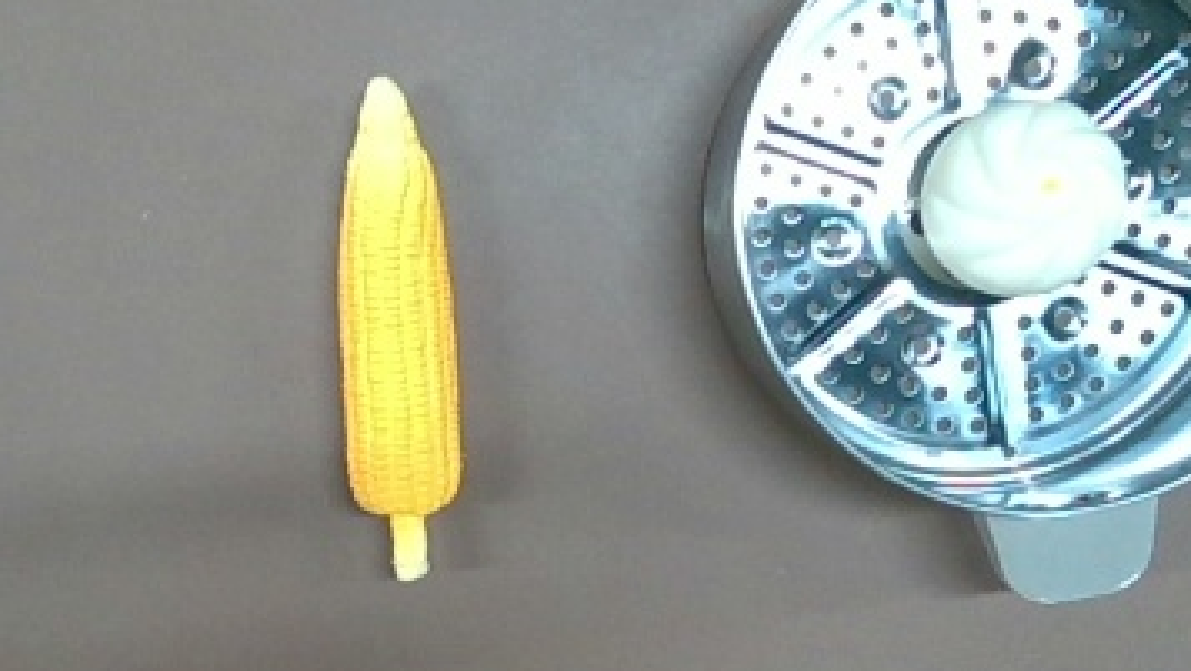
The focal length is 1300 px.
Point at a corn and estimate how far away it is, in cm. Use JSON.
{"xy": [395, 255], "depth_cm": 52.1}
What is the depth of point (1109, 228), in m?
0.49
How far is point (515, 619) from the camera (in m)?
0.59
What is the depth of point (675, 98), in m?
0.54
